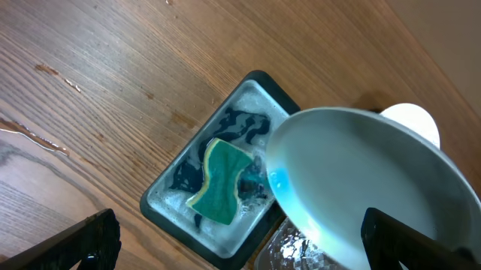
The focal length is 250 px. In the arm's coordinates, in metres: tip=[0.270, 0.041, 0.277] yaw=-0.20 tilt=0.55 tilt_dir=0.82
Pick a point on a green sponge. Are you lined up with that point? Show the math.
Green sponge: at (222, 180)
Spot straight below the gripper: (181, 158)
Gap right in the picture ≈ 0.062 m
Gap up in the picture ≈ -0.035 m
Picture right, in the arm's axes = (cos(yaw), sin(yaw)) = (cos(-0.20), sin(-0.20)) = (0.980, -0.199)
Picture up, in the arm's axes = (-sin(yaw), cos(yaw)) = (0.199, 0.980)
Move = gap right · picture right + gap up · picture up = 0.062 · (0.980, -0.199) + (-0.035) · (0.199, 0.980) = (0.054, -0.047) m
New position = tip + move = (0.270, 0.041) + (0.054, -0.047) = (0.324, -0.006) m
Distance to move = √(0.054² + (-0.047)²) = 0.072 m
Lined up (within 0.02 m)? 0.072 ≥ 0.02, so no
